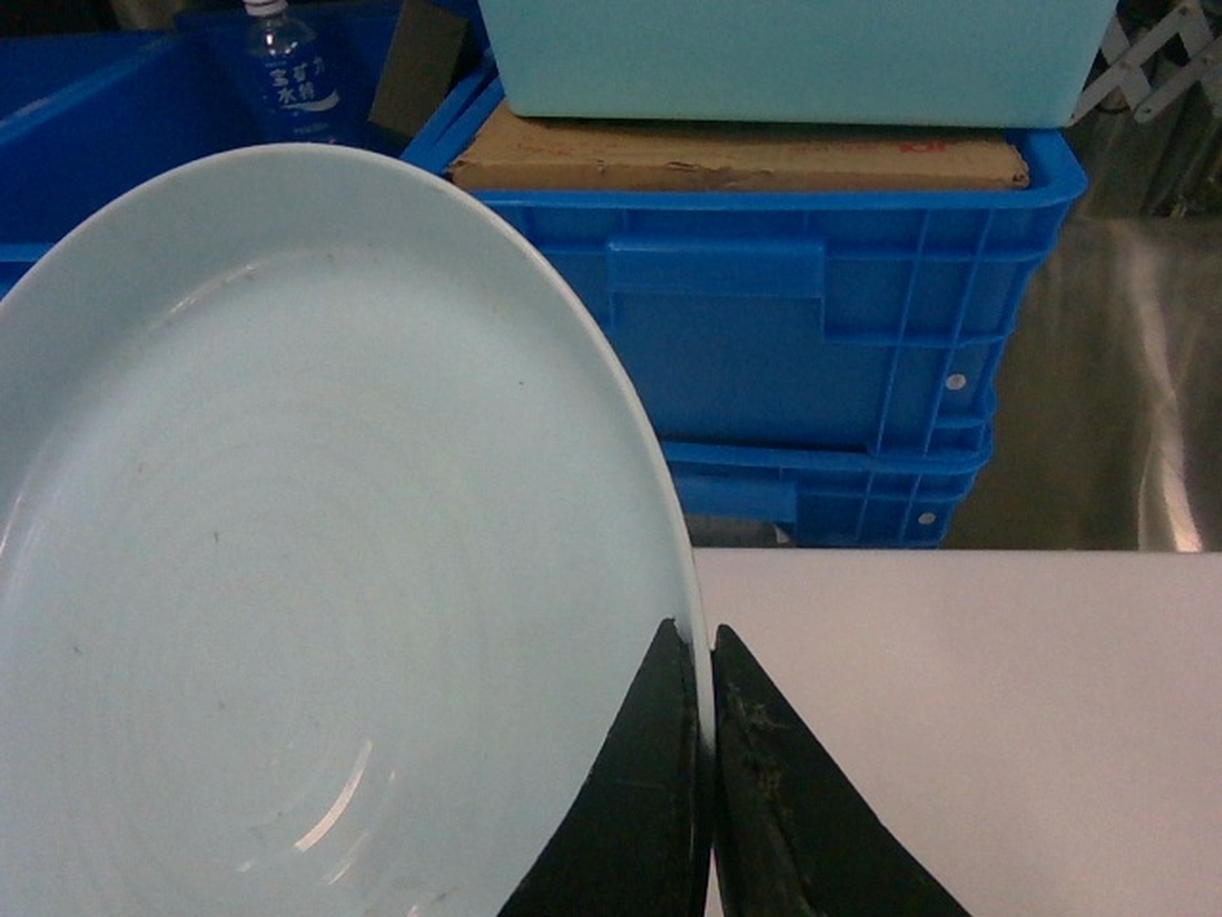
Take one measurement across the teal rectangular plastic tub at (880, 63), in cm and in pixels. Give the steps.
Physical span ≈ 28.8 cm
Opposite edges: (499, 63), (1089, 63)
Span in the image = 1089 − 499 = 590 px
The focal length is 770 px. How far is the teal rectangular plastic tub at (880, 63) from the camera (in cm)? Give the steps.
Depth = focal length × physical span / span in the image = 770 × 28.8 / 590 = 37.6 cm
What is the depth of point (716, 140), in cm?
41.3
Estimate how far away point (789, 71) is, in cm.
37.6
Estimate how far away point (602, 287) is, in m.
0.388
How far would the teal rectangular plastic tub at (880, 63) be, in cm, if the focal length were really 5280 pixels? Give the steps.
Depth = focal length × physical span / span in the image = 5280 × 28.8 / 590 = 257.7 cm
